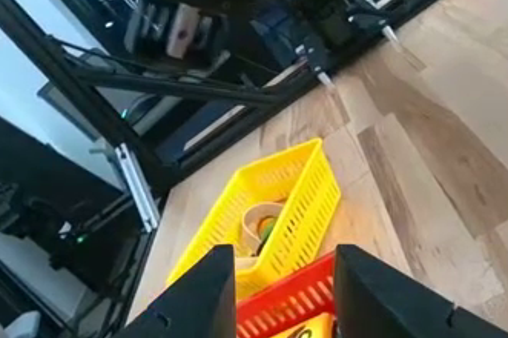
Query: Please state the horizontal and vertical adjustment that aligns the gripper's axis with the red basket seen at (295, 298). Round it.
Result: The sideways and vertical offset from the gripper's axis to the red basket seen at (295, 298) is 0.02 m right and 0.12 m down.
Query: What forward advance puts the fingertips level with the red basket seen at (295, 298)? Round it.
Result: The along-axis distance from the fingertips to the red basket seen at (295, 298) works out to 0.17 m.
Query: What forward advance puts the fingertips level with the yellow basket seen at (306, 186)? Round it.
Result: The along-axis distance from the fingertips to the yellow basket seen at (306, 186) works out to 0.28 m.
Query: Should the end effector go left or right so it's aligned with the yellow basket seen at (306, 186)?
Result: The lateral correction needed for the yellow basket seen at (306, 186) is to the right.
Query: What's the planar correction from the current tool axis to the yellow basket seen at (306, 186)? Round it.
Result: The in-plane displacement from the gripper axis to the yellow basket seen at (306, 186) amounts to 0.04 m right and 0.09 m down.
